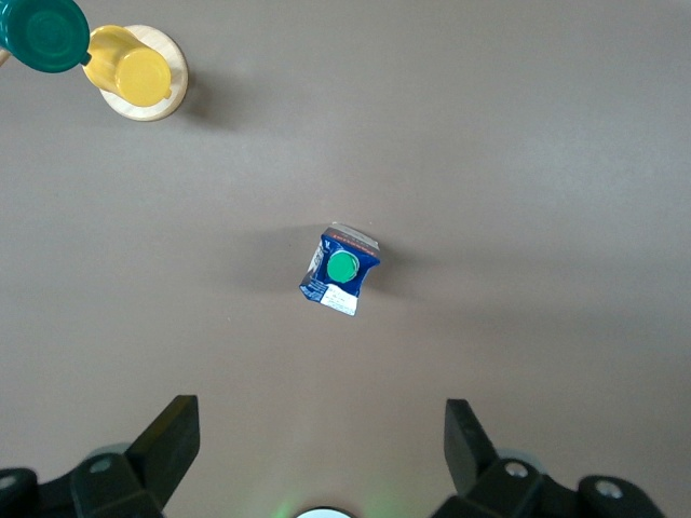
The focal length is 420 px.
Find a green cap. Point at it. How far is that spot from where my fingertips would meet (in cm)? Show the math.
Where the fingertips would meet: pixel (322, 421), depth ~ 16.4 cm
Green cap: pixel (341, 269), depth ~ 44.2 cm
Ahead = object depth - fingertip depth = 44.2 - 16.4 = 27.8 cm
Right of the fingertips ~ 0.3 cm
Down from the fingertips ~ -5.6 cm
Total distance = sqrt(ahead**2 + right**2 + down**2) = sqrt(27.8**2 + 0.3**2 + (-5.6)**2) = 28.4 cm
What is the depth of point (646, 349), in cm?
65.4
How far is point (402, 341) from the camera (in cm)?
66.8
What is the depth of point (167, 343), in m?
0.683
